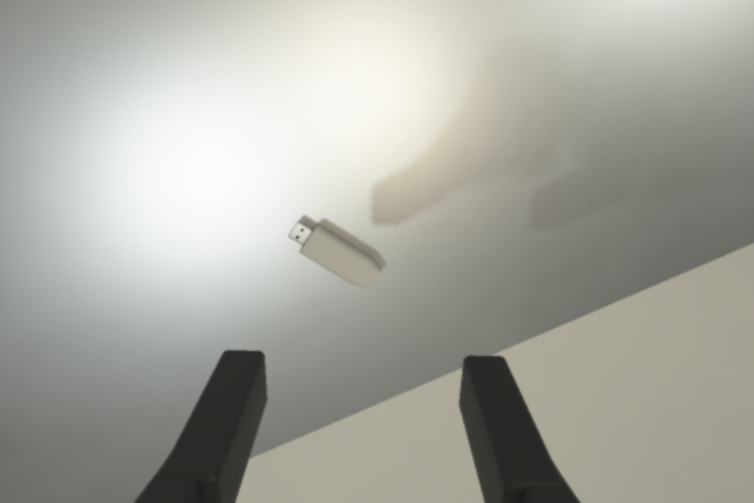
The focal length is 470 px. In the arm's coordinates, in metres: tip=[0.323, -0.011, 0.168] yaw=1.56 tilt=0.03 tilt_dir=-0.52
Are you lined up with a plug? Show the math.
Plug: pixel (336, 254)
Spot straight below the gripper: (369, 257)
Gap right in the picture ≈ -0.013 m
Gap up in the picture ≈ 0.002 m
Picture right, in the arm's axes = (cos(yaw), sin(yaw)) = (cos(1.56), sin(1.56)) = (0.011, 1.000)
Picture up, in the arm's axes = (-sin(yaw), cos(yaw)) = (-1.000, 0.011)
Move = gap right * picture right + gap up * picture up = -0.013 * (0.011, 1.000) + 0.002 * (-1.000, 0.011) = (-0.002, -0.013) m
Goal = tip + move = (0.323, -0.011) + (-0.002, -0.013) = (0.321, -0.024) m
Length of the move = sqrt((-0.002)^2 + (-0.013)^2) = 0.013 m
Lined up (within 0.02 m)? 0.013 < 0.02, so yes
